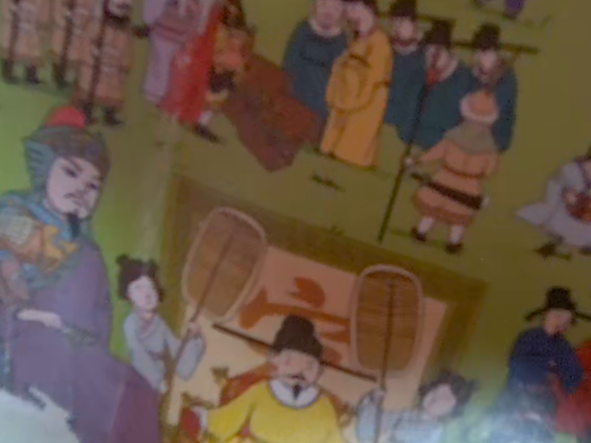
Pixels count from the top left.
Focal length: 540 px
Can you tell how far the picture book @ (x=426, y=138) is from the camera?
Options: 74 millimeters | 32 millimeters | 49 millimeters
74 millimeters
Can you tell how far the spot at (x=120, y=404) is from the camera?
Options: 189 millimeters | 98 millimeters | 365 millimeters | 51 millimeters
98 millimeters
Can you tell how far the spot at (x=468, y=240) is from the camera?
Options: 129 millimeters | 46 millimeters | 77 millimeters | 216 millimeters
77 millimeters
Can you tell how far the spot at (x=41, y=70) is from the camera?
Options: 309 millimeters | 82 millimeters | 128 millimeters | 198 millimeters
82 millimeters
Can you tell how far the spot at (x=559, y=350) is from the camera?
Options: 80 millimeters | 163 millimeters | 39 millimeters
80 millimeters
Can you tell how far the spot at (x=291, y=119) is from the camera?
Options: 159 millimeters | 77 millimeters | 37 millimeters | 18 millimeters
77 millimeters
